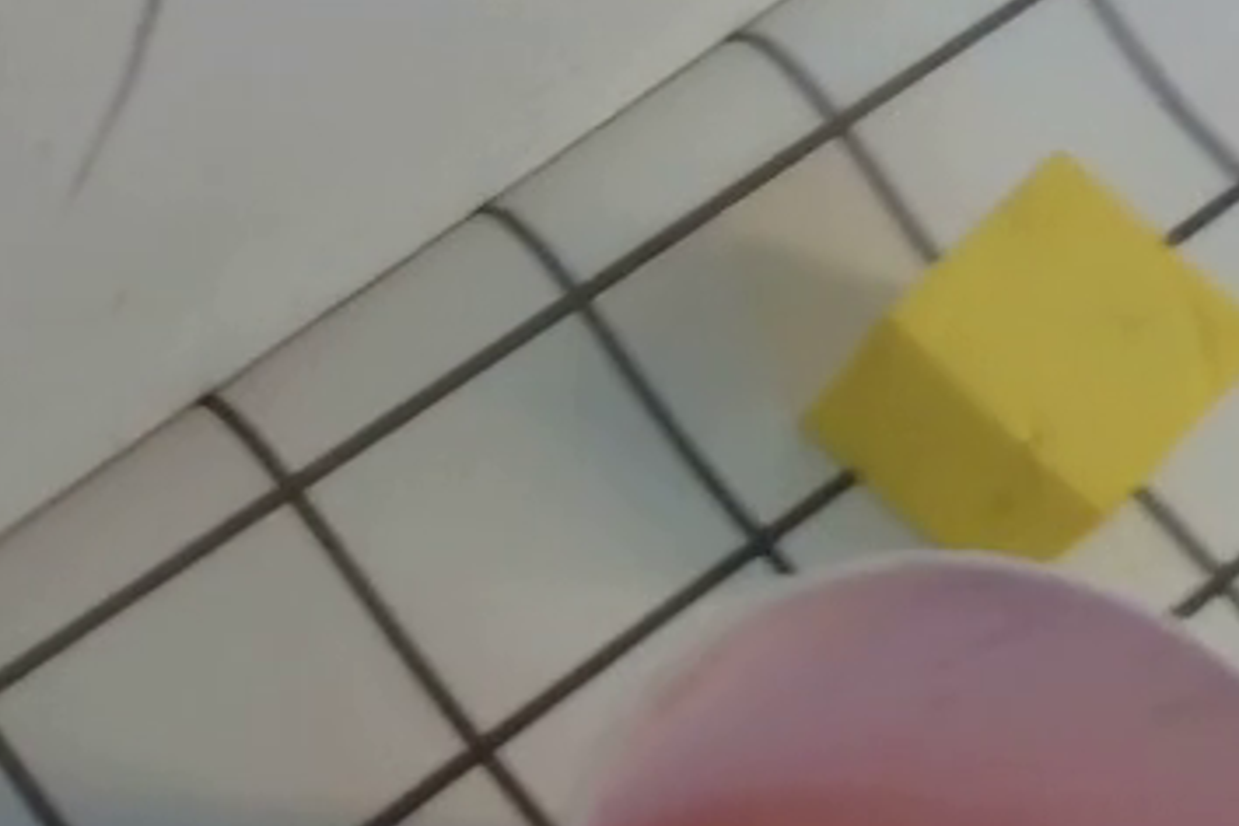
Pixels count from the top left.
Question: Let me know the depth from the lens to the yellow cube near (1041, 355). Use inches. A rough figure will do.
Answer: Somewhere near 10 in.

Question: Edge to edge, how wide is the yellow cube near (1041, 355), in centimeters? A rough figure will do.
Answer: Something like 5 cm.

